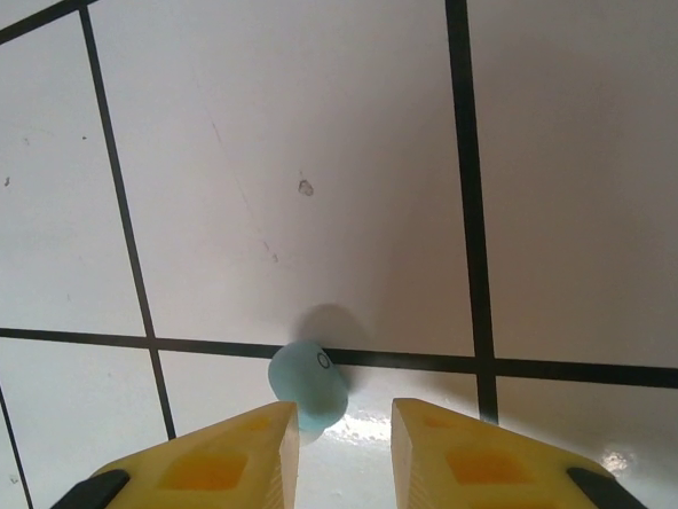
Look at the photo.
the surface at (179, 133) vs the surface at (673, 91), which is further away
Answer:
the surface at (179, 133)
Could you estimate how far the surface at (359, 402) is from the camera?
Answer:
roughly 11.1 cm
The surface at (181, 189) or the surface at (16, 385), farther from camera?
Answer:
the surface at (16, 385)
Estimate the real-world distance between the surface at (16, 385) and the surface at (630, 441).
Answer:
roughly 21.1 cm
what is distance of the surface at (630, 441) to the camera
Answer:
roughly 8.6 cm
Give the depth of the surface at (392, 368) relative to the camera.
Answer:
roughly 10.5 cm
